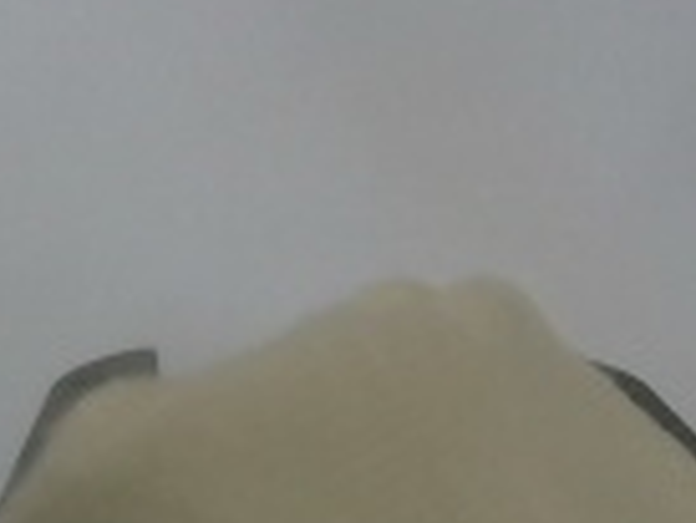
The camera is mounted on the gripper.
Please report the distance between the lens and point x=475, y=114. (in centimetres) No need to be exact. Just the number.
32

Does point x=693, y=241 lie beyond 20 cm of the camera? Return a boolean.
True

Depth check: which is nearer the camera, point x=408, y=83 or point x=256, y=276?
point x=256, y=276

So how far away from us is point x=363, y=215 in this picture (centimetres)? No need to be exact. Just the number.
28

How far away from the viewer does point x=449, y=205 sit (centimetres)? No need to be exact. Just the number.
29

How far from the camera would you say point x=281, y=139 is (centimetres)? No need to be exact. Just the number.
29

